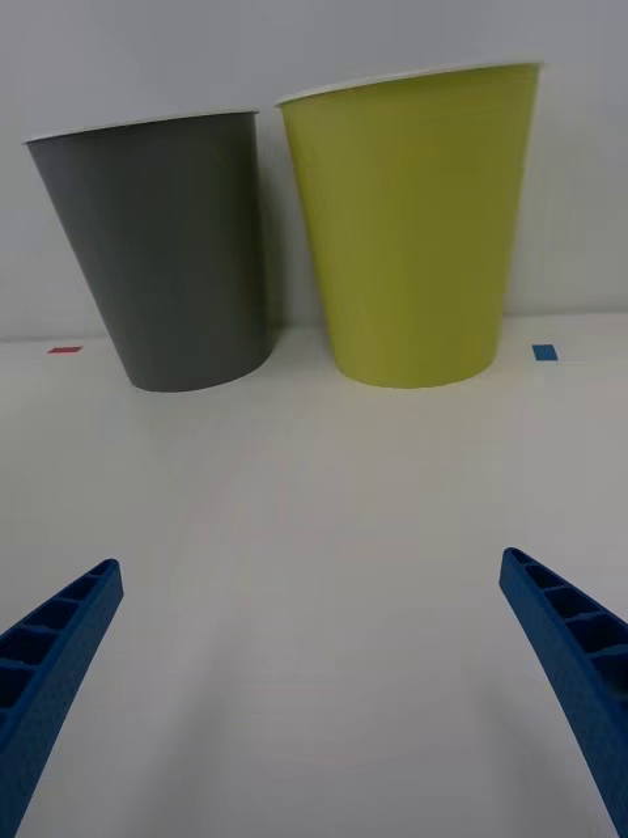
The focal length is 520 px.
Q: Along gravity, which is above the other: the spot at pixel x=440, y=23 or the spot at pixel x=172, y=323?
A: The spot at pixel x=440, y=23
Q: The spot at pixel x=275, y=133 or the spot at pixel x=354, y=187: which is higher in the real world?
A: The spot at pixel x=275, y=133
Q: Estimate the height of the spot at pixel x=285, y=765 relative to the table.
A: 0 millimeters
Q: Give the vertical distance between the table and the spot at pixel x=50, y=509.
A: 0 millimeters
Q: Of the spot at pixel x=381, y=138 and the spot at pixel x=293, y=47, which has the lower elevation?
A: The spot at pixel x=381, y=138
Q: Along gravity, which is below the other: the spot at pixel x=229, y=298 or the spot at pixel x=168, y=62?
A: The spot at pixel x=229, y=298
